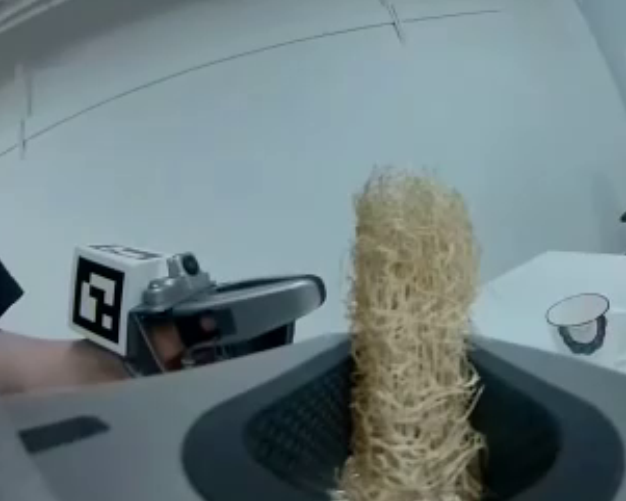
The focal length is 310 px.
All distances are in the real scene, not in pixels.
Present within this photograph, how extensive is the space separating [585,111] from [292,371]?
2.603 metres

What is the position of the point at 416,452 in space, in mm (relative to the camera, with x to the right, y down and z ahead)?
(27, 62, 87)

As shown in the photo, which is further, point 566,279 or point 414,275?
point 566,279

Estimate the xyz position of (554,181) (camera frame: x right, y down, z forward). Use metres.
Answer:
(1.543, -0.400, 1.596)

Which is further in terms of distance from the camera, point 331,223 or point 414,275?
point 331,223

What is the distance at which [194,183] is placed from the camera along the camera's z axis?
177.3 cm

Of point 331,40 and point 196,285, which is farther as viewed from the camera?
point 331,40

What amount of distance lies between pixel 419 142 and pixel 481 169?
1.398 feet

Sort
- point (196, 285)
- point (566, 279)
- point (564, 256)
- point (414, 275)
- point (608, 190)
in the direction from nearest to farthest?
1. point (414, 275)
2. point (196, 285)
3. point (566, 279)
4. point (564, 256)
5. point (608, 190)

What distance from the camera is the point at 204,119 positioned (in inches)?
68.92

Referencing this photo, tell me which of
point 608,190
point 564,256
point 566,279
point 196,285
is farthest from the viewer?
point 608,190

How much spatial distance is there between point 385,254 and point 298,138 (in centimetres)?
174.9

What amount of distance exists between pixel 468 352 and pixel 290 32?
2120 millimetres

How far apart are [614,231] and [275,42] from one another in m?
2.683

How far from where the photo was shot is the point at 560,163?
1.581m

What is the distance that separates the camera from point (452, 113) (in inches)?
64.57

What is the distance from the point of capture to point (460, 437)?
8.4 cm

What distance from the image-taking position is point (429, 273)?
0.091 metres

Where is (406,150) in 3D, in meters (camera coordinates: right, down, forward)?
(0.521, -0.569, 1.678)

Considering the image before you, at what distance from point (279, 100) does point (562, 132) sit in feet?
6.223

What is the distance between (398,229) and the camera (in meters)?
0.093

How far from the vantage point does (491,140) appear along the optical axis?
1626mm

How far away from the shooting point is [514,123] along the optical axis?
1601mm
